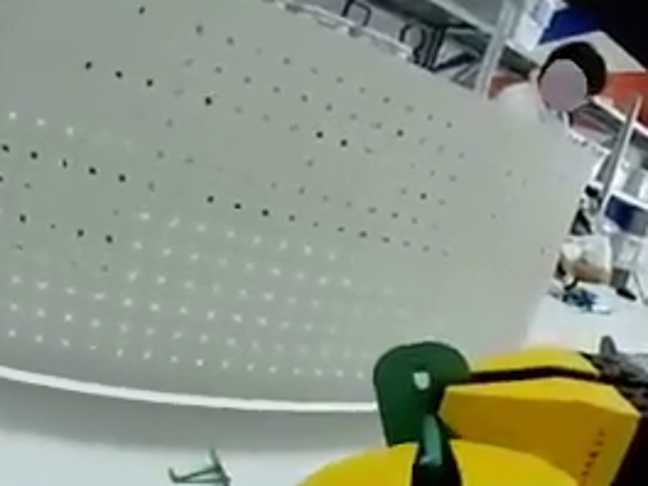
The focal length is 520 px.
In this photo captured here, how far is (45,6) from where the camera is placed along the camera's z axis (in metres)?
0.32

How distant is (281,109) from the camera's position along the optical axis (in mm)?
427

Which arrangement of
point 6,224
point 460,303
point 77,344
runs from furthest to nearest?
point 460,303
point 77,344
point 6,224

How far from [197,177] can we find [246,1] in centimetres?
14.8

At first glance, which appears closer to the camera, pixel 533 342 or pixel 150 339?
pixel 150 339

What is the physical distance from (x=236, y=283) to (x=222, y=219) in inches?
2.44

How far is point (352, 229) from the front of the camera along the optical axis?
0.49 meters

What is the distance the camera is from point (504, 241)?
0.58m

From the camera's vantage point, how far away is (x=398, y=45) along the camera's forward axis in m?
2.42

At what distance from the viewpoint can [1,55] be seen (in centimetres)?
32.4

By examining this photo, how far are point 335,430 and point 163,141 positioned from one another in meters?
0.33

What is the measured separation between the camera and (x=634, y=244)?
13.469ft

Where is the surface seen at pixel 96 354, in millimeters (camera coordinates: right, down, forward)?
(-210, 103, 436)

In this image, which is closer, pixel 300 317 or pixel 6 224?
pixel 6 224

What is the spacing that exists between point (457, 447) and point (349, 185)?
15.29 inches

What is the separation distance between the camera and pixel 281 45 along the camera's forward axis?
1.333 feet

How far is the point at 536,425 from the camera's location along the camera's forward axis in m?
0.11

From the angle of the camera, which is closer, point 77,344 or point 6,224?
point 6,224

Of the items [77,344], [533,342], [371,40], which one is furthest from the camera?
[371,40]

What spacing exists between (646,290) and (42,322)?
515.0 centimetres

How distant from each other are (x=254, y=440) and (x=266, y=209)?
21.7 centimetres

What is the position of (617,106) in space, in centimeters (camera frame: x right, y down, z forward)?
(259.6, -121.1, 399.1)

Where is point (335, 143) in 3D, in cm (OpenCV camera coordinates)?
(0.9, -8.8, 45.6)
